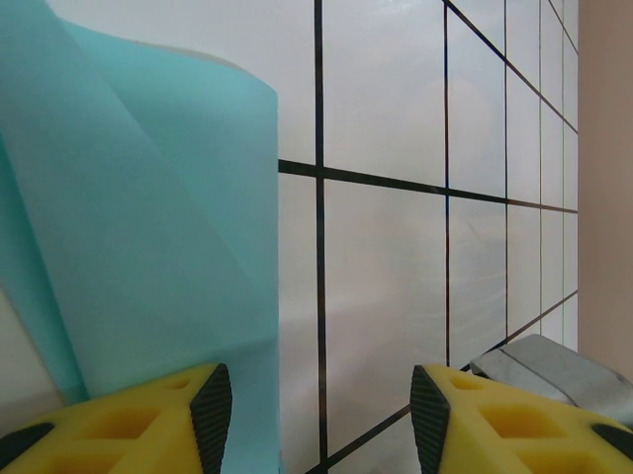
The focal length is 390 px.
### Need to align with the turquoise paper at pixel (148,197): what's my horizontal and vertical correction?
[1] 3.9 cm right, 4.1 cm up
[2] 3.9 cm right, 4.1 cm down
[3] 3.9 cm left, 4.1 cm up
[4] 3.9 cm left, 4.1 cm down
3

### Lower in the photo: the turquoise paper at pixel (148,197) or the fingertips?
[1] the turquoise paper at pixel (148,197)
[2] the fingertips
2

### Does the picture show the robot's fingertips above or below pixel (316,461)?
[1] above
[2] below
1

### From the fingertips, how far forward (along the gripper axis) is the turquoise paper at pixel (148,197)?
1.4 cm

